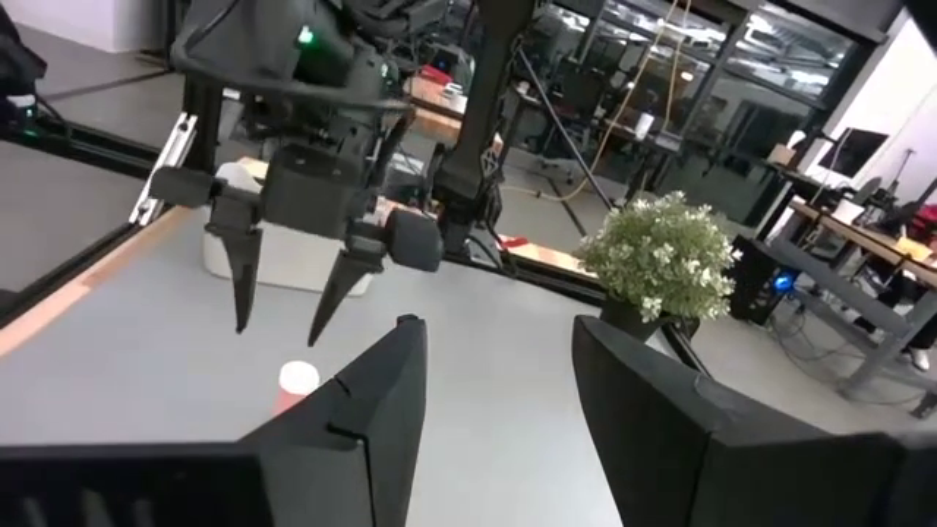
### Along the tool's pointing axis, how far past the tip is the white cap near (297,372)?
~22.3 centimetres.

### Relative to where the hand is now, is the white cap near (297,372) left or right?
Left.

